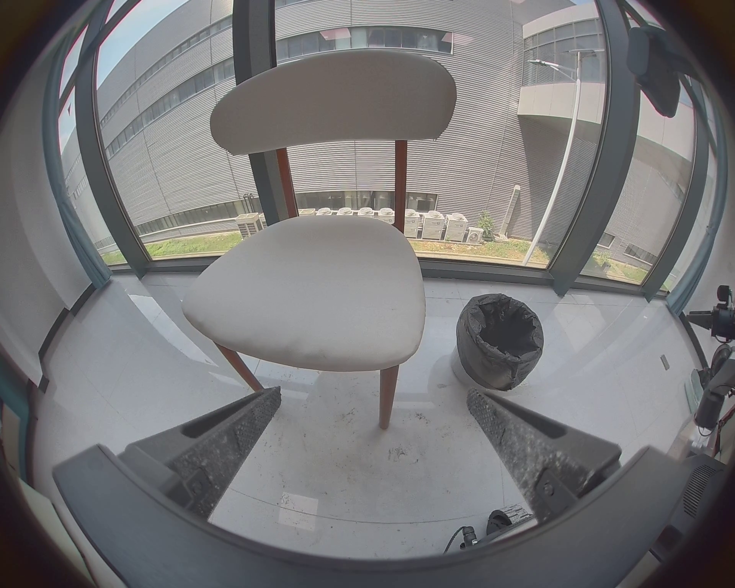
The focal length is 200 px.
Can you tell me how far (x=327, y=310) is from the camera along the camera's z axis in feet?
0.83

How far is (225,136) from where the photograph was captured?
277mm

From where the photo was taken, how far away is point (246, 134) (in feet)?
0.93

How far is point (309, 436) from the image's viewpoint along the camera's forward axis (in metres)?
0.47

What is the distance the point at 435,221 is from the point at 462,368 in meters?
0.63

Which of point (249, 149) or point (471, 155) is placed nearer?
point (249, 149)

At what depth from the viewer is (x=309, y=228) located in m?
0.41

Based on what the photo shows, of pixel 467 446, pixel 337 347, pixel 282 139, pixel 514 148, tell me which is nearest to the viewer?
pixel 337 347

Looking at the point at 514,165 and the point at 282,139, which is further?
the point at 514,165

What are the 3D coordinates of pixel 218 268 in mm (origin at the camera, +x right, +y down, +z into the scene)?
(-273, -47, 311)

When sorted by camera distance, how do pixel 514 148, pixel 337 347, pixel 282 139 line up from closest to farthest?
pixel 337 347 < pixel 282 139 < pixel 514 148

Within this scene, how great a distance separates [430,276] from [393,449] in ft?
2.49

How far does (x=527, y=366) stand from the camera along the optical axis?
1.265 ft

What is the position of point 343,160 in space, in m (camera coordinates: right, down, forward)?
(-0.096, -0.531, 0.694)

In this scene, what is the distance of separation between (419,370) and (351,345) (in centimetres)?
48.0

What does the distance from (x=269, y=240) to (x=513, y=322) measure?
2.246 feet

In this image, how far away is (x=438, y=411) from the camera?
521mm

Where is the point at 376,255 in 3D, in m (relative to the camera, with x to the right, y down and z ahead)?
(0.016, -0.067, 0.343)

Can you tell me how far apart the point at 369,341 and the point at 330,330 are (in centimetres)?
4.8

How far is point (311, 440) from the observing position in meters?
0.46

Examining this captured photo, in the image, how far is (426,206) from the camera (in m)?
0.80

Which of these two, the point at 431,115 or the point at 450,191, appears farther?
the point at 450,191

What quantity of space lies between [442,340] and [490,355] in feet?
0.94
